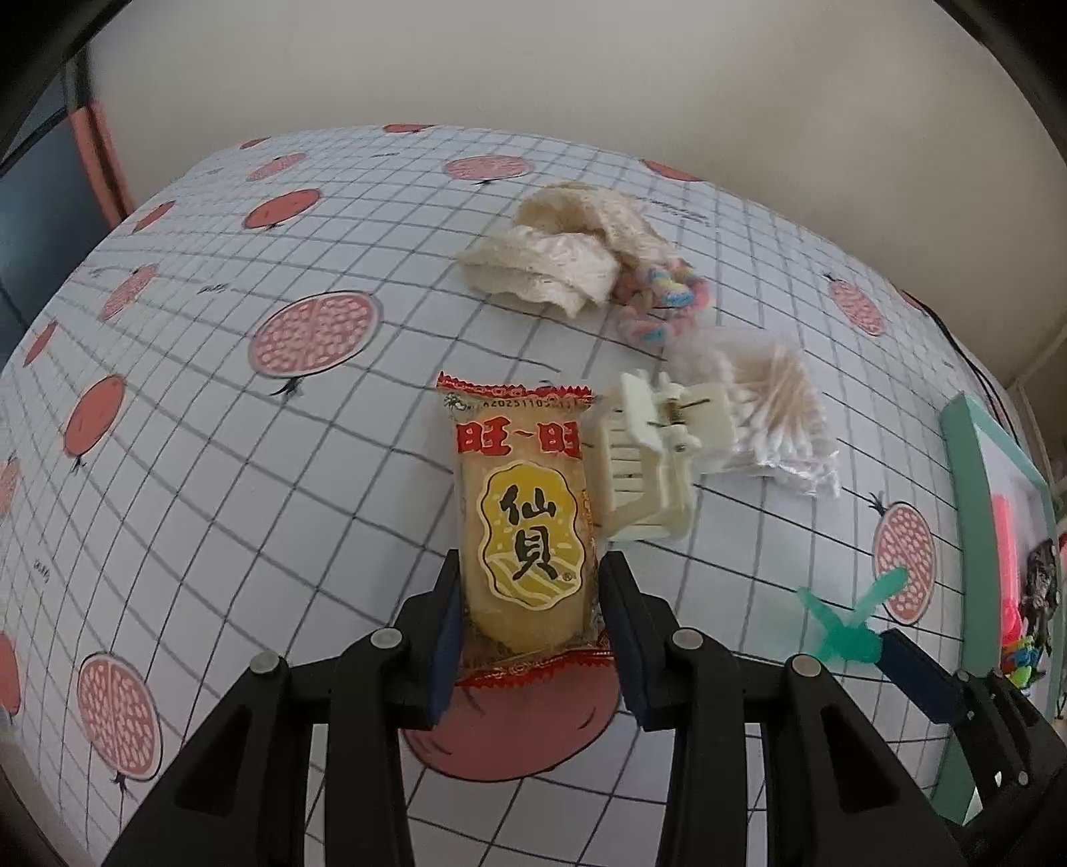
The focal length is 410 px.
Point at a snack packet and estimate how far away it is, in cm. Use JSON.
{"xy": [527, 555], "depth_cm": 10.4}
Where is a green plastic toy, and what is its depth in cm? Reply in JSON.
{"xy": [853, 639], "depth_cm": 12.0}
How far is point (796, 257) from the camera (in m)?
0.26
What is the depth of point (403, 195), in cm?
24.3
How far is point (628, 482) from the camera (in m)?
0.12
